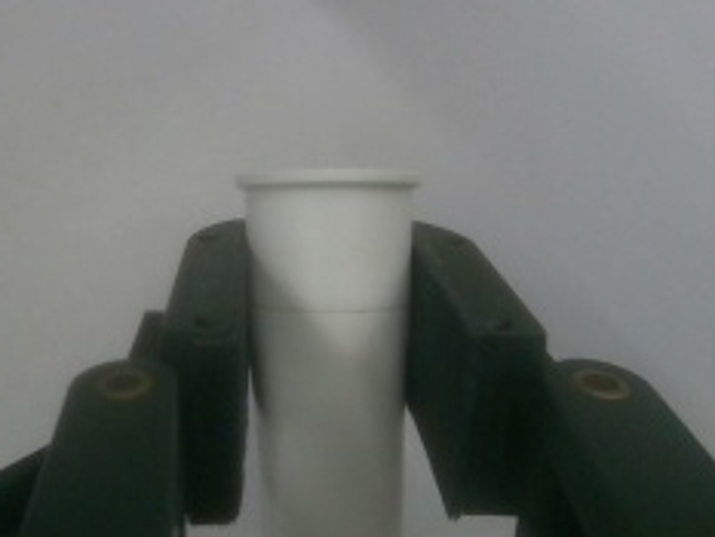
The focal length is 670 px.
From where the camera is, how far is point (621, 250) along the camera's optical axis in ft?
0.566

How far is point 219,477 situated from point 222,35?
0.463 ft

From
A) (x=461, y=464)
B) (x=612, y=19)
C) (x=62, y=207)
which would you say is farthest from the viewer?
(x=612, y=19)

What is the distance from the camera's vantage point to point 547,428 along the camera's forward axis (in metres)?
0.071

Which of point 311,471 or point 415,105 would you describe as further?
point 415,105

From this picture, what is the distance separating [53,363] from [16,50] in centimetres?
9.1

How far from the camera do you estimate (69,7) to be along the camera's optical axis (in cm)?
17.9

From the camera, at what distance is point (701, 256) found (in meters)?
0.174

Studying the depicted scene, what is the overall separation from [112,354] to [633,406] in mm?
119

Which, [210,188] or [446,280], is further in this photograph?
[210,188]

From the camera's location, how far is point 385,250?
8.7 centimetres

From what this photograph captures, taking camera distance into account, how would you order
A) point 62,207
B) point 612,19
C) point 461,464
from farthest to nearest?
point 612,19
point 62,207
point 461,464

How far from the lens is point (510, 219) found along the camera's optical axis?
0.565ft

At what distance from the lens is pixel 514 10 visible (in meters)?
0.190

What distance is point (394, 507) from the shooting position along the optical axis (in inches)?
3.58

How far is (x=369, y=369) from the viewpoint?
87 mm

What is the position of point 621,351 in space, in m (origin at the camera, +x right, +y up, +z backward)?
(0.060, -0.019, -0.165)

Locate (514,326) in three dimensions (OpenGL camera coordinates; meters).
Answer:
(0.016, -0.006, -0.075)

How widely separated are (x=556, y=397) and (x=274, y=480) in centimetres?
3.8

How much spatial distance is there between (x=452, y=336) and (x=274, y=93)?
118 mm

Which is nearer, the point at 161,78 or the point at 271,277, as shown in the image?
the point at 271,277

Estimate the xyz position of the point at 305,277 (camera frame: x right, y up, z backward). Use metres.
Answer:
(-0.007, -0.001, -0.085)

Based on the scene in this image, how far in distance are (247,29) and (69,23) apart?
2.03 inches
